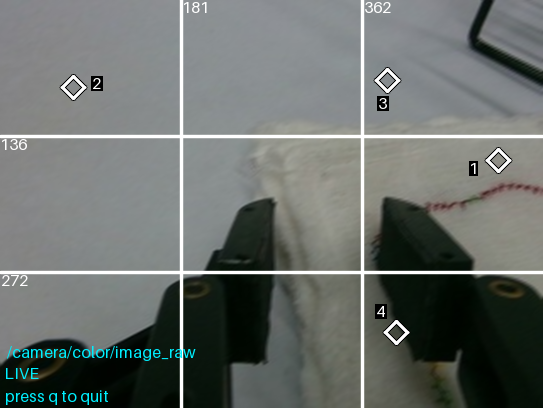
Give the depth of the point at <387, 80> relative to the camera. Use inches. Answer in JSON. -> {"result_in": 6}
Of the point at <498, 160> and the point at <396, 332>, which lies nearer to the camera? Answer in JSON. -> {"result": "point at <396, 332>"}
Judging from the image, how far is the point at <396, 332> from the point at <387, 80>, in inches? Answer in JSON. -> {"result_in": 4}
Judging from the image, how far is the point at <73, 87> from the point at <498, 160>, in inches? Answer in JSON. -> {"result_in": 7}
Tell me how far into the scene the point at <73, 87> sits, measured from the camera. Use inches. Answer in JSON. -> {"result_in": 6}
